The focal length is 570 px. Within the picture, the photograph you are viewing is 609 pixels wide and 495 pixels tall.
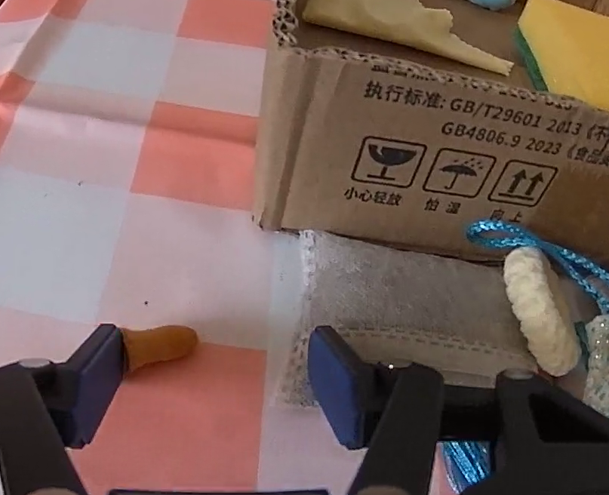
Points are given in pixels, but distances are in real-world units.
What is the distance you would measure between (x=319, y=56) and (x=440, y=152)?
4.9cm

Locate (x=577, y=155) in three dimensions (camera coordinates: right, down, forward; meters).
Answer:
(0.088, -0.027, 0.164)

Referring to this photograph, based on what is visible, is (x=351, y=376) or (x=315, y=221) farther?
(x=315, y=221)

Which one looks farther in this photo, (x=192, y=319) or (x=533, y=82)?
(x=533, y=82)

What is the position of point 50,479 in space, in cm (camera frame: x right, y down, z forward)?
(-3.0, 3.0, 6.1)

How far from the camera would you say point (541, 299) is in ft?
0.564

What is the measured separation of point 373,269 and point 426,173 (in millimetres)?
35

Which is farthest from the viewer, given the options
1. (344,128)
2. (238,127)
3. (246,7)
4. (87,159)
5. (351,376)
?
(246,7)

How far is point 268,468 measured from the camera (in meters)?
0.149

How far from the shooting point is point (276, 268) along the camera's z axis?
19.1 cm

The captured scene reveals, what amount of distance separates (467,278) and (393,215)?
1.29 inches

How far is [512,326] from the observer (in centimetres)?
17.4

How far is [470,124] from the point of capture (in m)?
0.156

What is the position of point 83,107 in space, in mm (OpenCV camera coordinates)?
(-91, -58, 217)

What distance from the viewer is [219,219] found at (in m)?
0.198

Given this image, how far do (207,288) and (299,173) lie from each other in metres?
0.048

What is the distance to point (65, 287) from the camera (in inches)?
6.59

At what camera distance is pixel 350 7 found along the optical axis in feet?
0.811

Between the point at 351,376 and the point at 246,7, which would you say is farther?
the point at 246,7

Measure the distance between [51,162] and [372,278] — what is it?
125 mm

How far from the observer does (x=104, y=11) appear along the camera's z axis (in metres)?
0.265

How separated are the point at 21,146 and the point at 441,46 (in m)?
0.196

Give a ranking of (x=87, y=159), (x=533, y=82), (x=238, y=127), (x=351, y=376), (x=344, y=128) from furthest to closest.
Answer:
(x=533, y=82)
(x=238, y=127)
(x=87, y=159)
(x=344, y=128)
(x=351, y=376)
